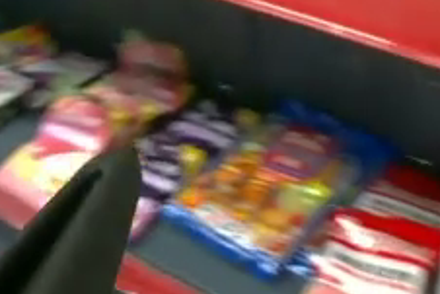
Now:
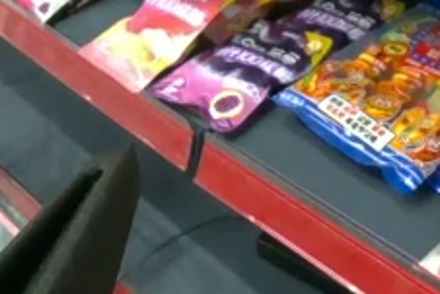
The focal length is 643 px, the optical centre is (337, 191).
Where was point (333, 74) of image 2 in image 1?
[206, 186]
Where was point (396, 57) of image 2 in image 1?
[252, 165]
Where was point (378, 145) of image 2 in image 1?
[244, 242]
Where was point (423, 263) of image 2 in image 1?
out of view
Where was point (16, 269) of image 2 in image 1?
on the gripper
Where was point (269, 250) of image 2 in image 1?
out of view
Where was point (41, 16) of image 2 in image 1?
out of view
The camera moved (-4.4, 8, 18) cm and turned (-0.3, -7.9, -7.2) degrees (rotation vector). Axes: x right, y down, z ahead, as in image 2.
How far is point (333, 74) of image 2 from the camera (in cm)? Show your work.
Same point in image 1: (206, 186)
Lens distortion: small
With the camera's turn undone = (206, 186) rotated by (0.3, 7.9, 7.2) degrees = (298, 172)
Disparity in y = 172 - 74 = 98 px
Pixels from centre = 172 - 191 = -19 px
Depth = (focal length * move down - pixels from centre * move ahead) / disparity = (643 * 8 - (-19) * 18) / 98 = (5144 - (-342)) / 98 = 5486 / 98 = 56.0 cm
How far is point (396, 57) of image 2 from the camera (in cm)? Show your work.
Same point in image 1: (252, 165)
Lens distortion: small
With the camera's turn undone = (252, 165) rotated by (0.3, 7.9, 7.2) degrees = (345, 157)
Disparity in y = 157 - 57 = 100 px
Pixels from centre = 157 - 191 = -34 px
Depth = (focal length * move down - pixels from centre * move ahead) / disparity = (643 * 8 - (-34) * 18) / 100 = (5144 - (-612)) / 100 = 5756 / 100 = 57.6 cm
